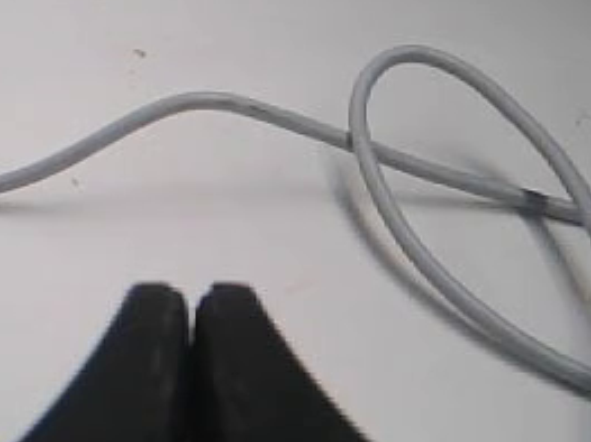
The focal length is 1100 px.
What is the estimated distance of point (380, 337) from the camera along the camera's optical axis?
372mm

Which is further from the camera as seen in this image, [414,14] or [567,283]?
[414,14]

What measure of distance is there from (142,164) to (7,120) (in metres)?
0.065

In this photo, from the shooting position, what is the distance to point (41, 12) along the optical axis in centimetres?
52.0

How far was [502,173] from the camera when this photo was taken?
44.5 centimetres

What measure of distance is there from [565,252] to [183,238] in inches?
5.33

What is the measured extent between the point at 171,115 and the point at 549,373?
18.5cm

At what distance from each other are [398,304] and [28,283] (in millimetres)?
127

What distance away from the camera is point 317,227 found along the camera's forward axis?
41.2 cm

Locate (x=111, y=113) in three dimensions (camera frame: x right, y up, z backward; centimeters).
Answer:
(-7.7, 4.5, -46.0)

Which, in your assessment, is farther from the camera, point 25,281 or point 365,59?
point 365,59

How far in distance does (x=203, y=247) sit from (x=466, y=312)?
9.3 cm

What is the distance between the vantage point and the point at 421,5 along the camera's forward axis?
0.545 meters

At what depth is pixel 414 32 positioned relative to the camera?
524mm

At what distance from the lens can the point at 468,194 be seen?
435 mm

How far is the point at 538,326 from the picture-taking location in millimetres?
381

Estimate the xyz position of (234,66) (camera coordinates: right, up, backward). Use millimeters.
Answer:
(-27, 69, -493)

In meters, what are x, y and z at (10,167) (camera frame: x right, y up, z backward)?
(-0.112, 0.021, -0.428)

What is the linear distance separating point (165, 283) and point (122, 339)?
284mm

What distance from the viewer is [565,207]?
1.403ft

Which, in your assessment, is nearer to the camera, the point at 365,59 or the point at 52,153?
the point at 52,153
